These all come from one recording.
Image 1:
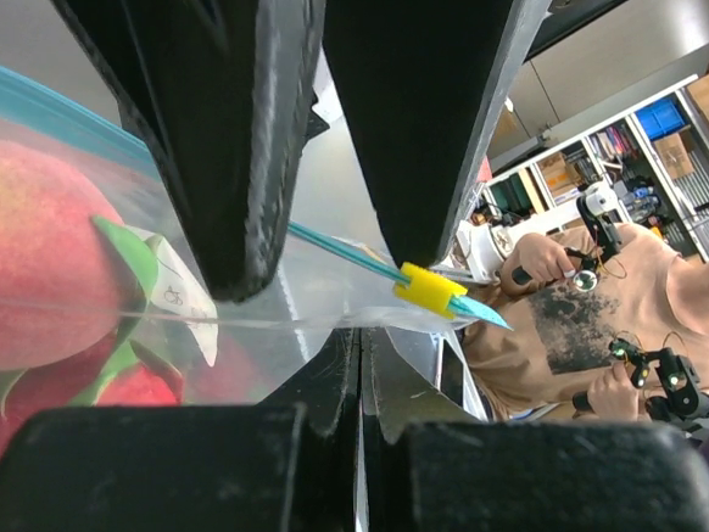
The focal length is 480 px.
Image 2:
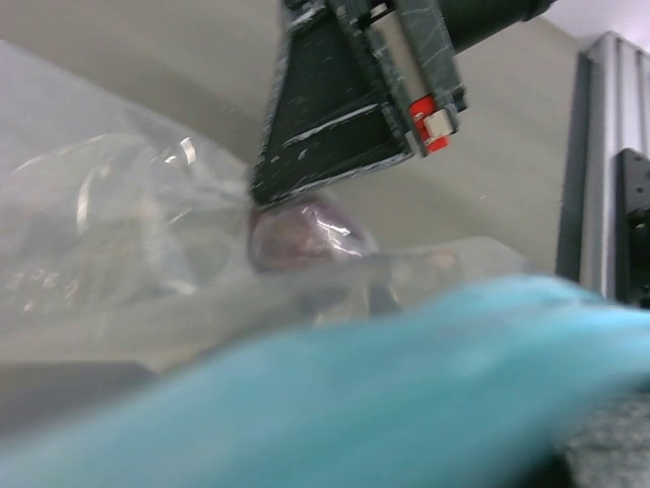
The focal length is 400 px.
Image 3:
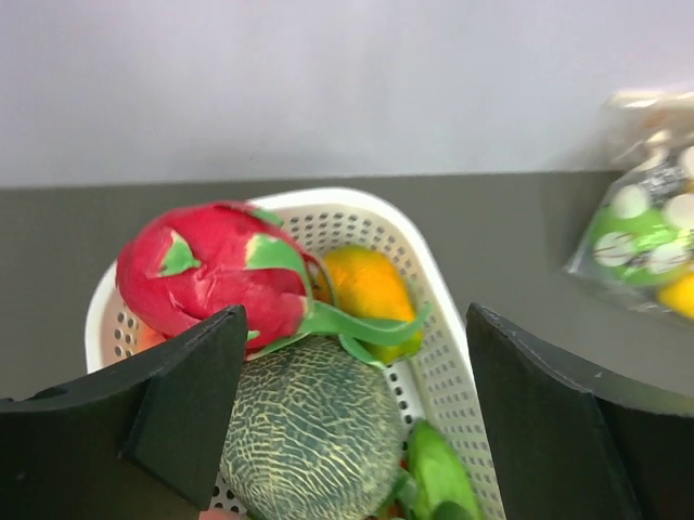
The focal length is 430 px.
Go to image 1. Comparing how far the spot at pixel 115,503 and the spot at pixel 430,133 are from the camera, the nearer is the spot at pixel 115,503.
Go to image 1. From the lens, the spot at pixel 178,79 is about 6.8 centimeters away.
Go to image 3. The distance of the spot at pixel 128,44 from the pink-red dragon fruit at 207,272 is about 16.3 centimeters.
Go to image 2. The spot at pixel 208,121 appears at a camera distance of 23.0 centimeters.
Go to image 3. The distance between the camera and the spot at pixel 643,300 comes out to 39.9 centimeters.
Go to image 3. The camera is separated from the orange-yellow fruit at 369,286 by 31.2 centimeters.
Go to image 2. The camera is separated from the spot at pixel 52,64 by 21.2 centimeters.
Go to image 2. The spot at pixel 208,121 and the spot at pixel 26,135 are 8.8 centimeters apart.
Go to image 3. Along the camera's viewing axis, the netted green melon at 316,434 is 22.8 centimeters out.
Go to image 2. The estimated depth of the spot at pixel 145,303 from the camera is 17.5 centimeters.
